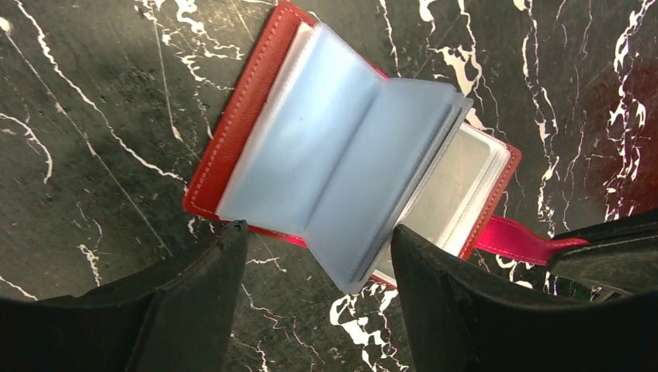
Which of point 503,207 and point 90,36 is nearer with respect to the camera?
point 90,36

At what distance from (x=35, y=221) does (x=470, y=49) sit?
23.6 centimetres

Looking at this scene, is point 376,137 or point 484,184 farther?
point 484,184

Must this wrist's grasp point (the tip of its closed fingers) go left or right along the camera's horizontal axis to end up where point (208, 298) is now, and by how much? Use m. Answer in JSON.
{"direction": "left", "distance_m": 0.032}

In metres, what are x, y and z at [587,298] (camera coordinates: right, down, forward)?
(0.285, 0.118, 0.357)

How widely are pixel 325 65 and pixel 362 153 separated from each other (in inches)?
1.74

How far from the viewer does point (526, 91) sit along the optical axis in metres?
0.227

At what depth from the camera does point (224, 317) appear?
11.8cm

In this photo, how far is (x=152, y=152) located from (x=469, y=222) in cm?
16.4

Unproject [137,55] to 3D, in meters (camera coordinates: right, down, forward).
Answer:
(-0.075, -0.054, 0.134)

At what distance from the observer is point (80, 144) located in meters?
0.135

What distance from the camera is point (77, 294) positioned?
152mm

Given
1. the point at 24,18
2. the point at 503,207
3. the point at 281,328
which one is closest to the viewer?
the point at 24,18

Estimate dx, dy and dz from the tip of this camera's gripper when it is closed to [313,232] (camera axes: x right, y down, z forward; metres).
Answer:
(-0.003, 0.004, 0.018)

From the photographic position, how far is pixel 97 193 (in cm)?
14.3

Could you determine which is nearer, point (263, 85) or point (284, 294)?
point (263, 85)

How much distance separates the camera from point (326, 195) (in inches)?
6.59

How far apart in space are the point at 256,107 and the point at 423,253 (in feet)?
0.325

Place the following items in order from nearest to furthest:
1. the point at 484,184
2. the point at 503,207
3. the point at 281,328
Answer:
the point at 484,184 → the point at 281,328 → the point at 503,207

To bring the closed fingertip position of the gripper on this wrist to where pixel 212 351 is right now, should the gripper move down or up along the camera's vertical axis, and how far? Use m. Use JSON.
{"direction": "down", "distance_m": 0.034}

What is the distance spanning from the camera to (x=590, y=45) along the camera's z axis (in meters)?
0.240

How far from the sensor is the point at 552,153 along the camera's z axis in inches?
10.19

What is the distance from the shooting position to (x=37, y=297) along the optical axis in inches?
5.74

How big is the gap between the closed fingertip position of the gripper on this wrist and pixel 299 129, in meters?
0.048

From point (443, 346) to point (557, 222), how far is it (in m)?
0.269

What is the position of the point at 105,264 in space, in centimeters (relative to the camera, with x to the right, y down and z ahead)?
(-10.0, 3.5, 15.3)

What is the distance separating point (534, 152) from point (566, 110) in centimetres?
4.1
